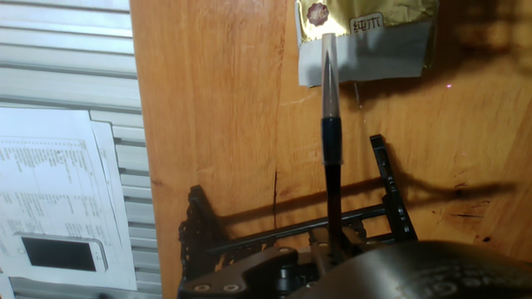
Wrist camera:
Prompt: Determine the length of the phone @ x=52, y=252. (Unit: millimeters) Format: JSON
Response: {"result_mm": 139}

